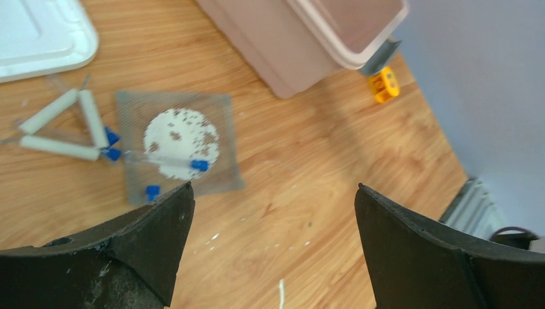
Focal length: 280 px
**Question:** Which way does the tiny blue-capped tube at [152, 189] travel if it's shoved outward, away from the photo's middle, left or right?
**Answer:** left

**Question:** After spinning the image half a turn, is the tiny blue-capped tube at [152, 189] on the right-hand side?
**Answer:** yes

